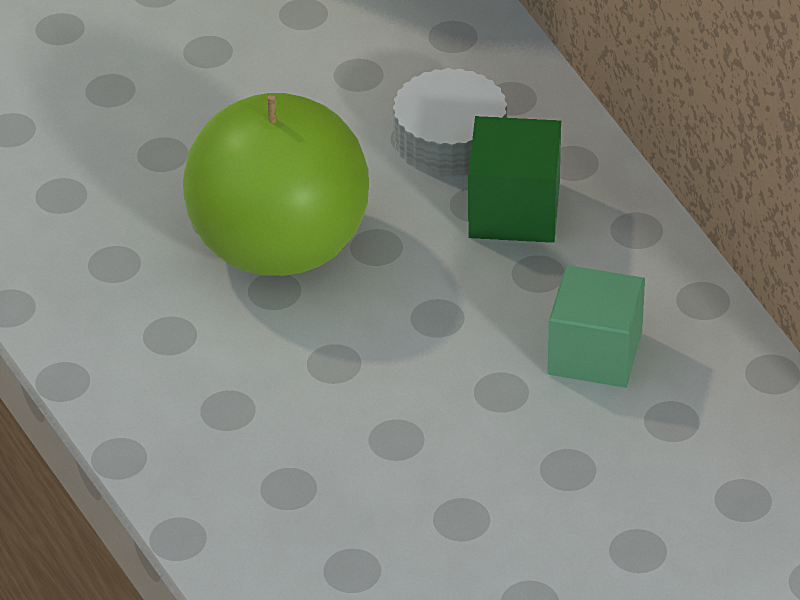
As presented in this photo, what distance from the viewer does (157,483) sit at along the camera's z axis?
1.04 metres

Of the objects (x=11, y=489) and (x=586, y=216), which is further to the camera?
(x=11, y=489)

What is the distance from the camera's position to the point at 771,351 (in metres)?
1.08

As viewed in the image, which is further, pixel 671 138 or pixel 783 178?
pixel 671 138

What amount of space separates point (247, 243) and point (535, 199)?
10.0 centimetres

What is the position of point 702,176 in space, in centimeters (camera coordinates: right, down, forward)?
(10.1, -4.1, 110.5)

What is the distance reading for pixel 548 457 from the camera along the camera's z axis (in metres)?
1.05

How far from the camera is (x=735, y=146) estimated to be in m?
1.07

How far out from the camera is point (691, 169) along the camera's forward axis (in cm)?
111.2

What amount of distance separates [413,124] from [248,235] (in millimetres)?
92

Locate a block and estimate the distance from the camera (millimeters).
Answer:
[595, 326], 1053 millimeters

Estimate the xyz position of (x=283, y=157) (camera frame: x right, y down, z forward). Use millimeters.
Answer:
(-38, -46, 1069)

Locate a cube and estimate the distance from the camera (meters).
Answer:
(514,179), 1.098 meters

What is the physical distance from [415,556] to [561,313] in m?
0.10

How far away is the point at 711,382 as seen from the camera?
1.07m

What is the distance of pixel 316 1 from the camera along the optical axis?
3.963 ft

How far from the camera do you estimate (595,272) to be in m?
1.07

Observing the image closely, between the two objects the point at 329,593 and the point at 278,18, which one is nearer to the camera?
the point at 329,593

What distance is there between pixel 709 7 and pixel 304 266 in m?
0.16
